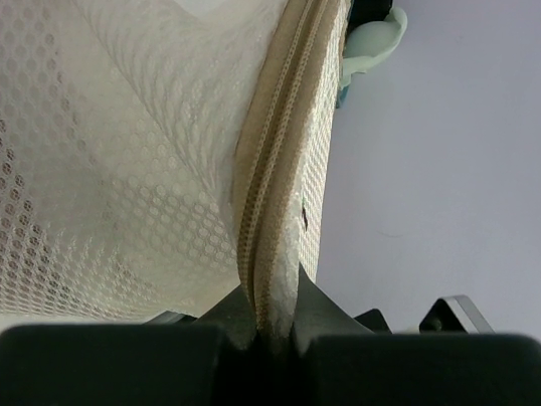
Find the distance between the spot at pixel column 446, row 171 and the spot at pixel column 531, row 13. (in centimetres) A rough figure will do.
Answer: The spot at pixel column 446, row 171 and the spot at pixel column 531, row 13 are 33 cm apart.
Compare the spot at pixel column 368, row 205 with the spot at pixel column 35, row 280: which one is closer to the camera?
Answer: Between the spot at pixel column 35, row 280 and the spot at pixel column 368, row 205, the nearer to the camera turns out to be the spot at pixel column 35, row 280.
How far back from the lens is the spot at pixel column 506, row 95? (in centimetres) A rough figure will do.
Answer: In camera coordinates, the spot at pixel column 506, row 95 has a depth of 74 cm.
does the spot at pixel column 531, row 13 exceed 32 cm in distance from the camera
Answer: yep
